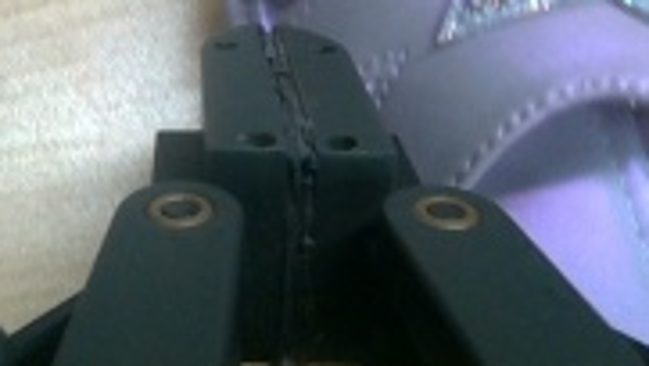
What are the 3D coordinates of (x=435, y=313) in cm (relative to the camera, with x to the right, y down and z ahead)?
(0.9, 1.1, 6.8)

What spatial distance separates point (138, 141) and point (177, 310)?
0.207ft

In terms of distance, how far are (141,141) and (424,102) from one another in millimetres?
52

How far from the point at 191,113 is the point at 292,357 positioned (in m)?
0.05

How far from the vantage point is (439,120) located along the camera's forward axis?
0.09 metres

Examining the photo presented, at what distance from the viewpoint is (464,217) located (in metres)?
0.08

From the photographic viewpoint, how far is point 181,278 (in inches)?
2.61

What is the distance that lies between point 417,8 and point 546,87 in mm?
17

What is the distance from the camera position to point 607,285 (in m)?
0.09

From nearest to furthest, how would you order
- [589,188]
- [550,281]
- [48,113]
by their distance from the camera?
[550,281]
[589,188]
[48,113]

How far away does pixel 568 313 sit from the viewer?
67mm

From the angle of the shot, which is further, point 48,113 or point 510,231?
point 48,113

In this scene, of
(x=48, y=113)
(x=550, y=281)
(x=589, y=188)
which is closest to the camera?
(x=550, y=281)

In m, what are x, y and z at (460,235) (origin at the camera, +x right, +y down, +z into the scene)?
(0.012, 0.005, 0.076)

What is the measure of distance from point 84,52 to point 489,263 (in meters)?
0.08

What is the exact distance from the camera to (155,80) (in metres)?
0.12

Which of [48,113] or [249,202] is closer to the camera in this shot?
[249,202]

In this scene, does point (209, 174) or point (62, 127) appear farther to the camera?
point (62, 127)

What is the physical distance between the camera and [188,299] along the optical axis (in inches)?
2.53

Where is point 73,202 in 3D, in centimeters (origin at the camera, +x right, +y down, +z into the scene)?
(-3.8, 0.3, 11.6)

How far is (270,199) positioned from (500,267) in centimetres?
2.3

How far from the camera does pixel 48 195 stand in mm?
115

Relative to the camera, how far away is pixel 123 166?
120 mm
